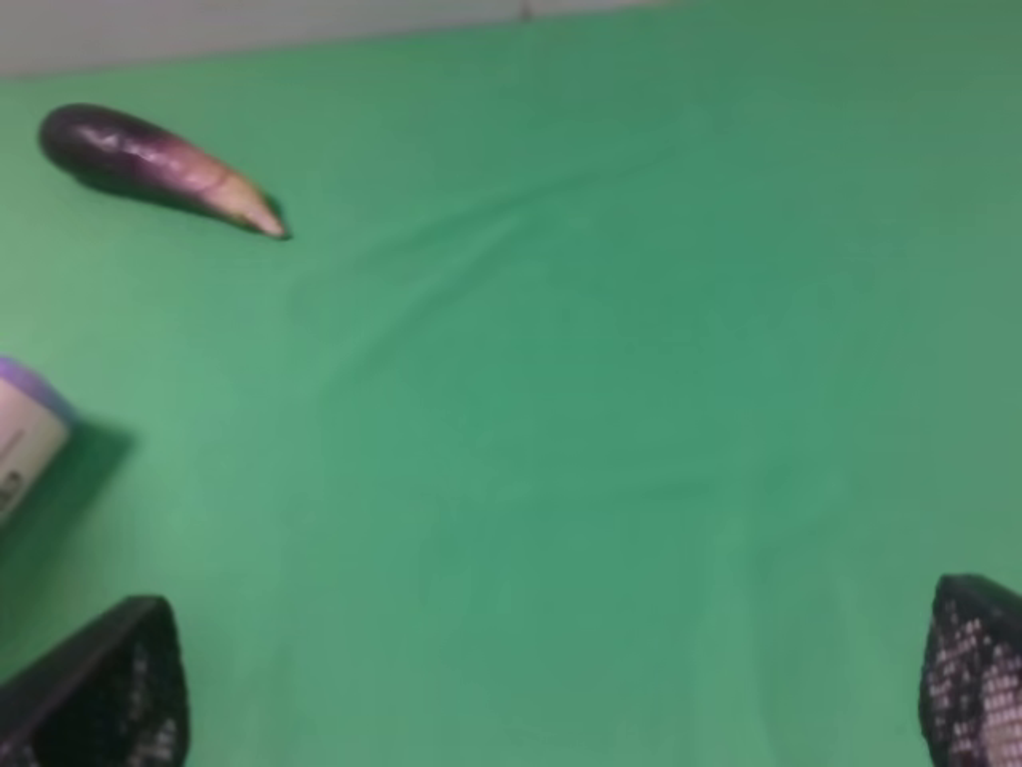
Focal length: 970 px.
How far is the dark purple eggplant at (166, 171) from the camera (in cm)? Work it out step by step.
Real size ≈ 3.7 cm
Endpoints: (157, 199), (178, 137)
Size in the image = √((178 - 157)² + (199 - 137)²) = 65 px
Depth = focal length × real size / size in the image = 970 × 3.7 / 65 = 55.2 cm
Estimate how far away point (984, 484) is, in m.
0.398
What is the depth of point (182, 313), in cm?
52.0
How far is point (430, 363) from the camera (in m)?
0.476
